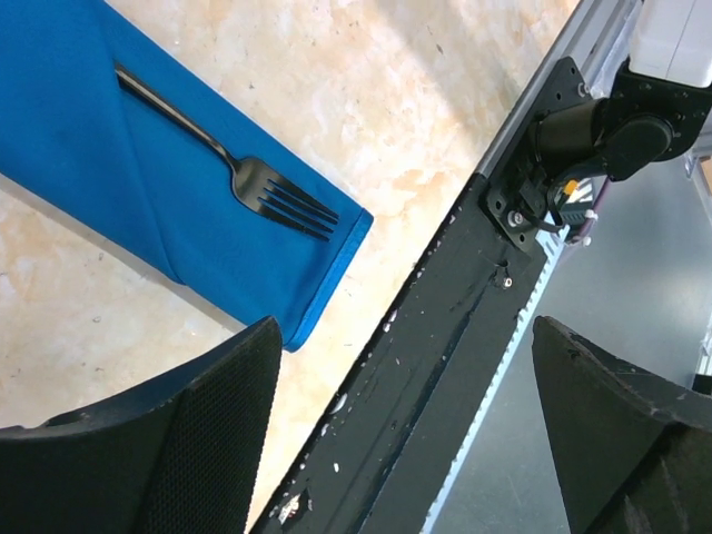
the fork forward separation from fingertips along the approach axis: 11.5 cm.
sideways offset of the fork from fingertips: Left: 7.6 cm.
